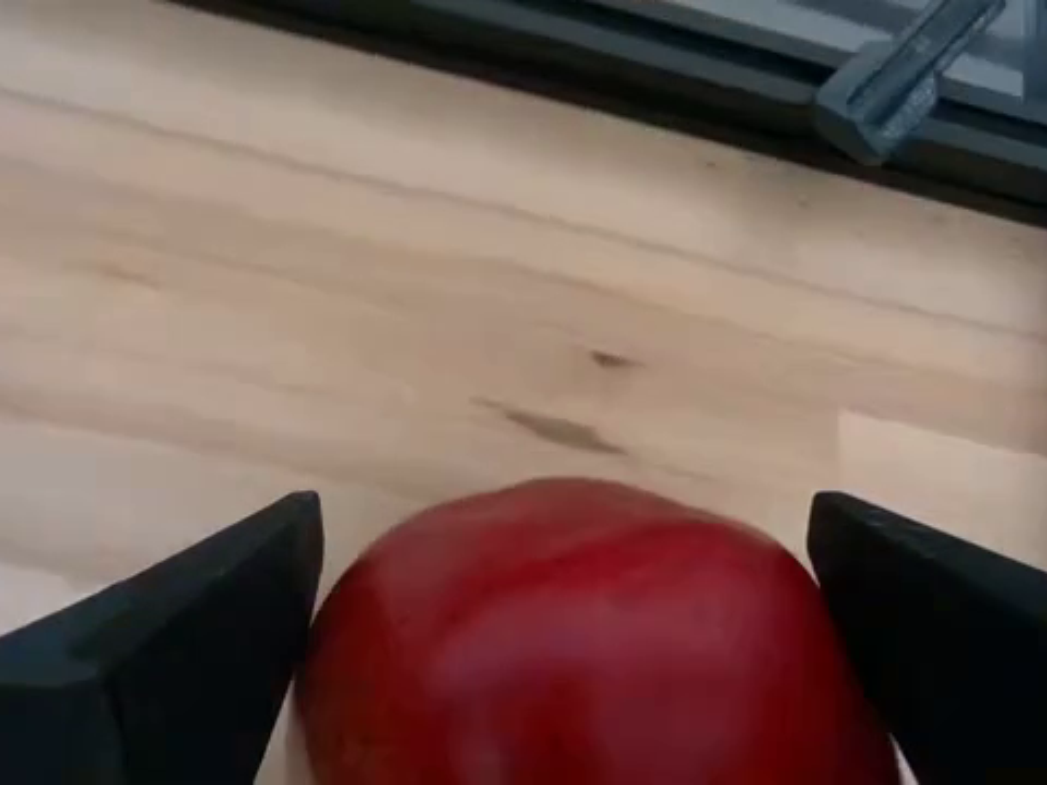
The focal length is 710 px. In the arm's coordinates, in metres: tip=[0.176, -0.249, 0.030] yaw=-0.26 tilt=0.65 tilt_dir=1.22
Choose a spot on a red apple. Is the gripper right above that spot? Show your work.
Red apple: at (574, 633)
Where the gripper would land: (580, 518)
Gap right in the image ≈ -0.006 m
Gap up in the image ≈ -0.016 m
Image right, in the arm's axes = (cos(yaw), sin(yaw)) = (cos(-0.26), sin(-0.26)) = (0.966, -0.257)
Image up, in the arm's axes = (-sin(yaw), cos(yaw)) = (0.257, 0.966)
Move = gap right × image right + gap up × image up = -0.006 × (0.966, -0.257) + (-0.016) × (0.257, 0.966) = (-0.010, -0.014) m
New position = tip + move = (0.176, -0.249) + (-0.010, -0.014) = (0.166, -0.263) m
Distance to move = √((-0.010)² + (-0.014)²) = 0.017 m
Lined up (within 0.02 m)? 0.017 < 0.02, so yes
